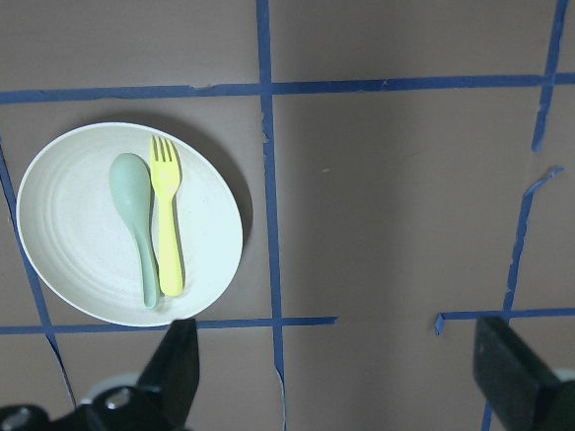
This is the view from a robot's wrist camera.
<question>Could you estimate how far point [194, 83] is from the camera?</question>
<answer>39 cm</answer>
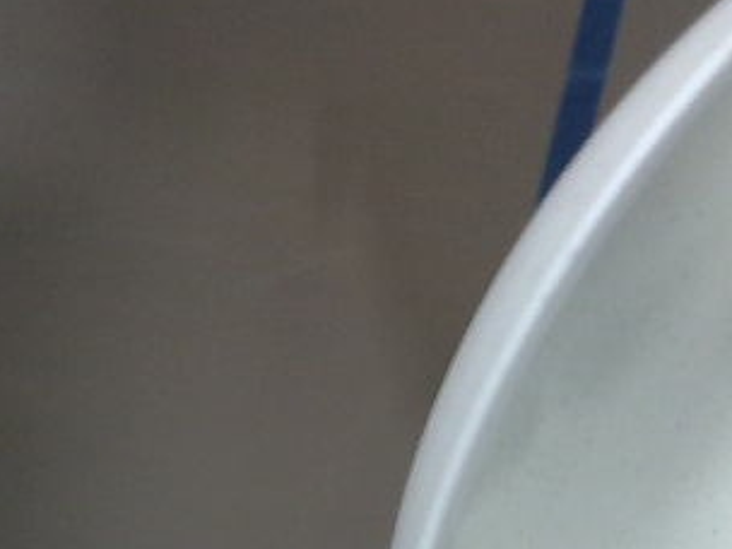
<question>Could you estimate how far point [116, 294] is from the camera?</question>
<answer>23 cm</answer>
